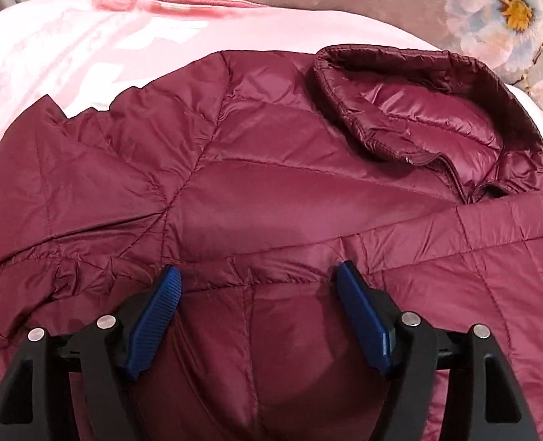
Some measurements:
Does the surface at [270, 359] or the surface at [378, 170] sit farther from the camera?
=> surface at [378, 170]
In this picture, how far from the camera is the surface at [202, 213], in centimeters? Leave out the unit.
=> 12.3
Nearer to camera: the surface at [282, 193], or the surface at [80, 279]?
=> surface at [80, 279]
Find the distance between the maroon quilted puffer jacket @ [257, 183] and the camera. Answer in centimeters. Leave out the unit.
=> 13.6
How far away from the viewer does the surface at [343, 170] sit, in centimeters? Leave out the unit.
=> 14.9
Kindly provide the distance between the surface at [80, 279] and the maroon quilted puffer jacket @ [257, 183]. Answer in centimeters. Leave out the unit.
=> 9.9
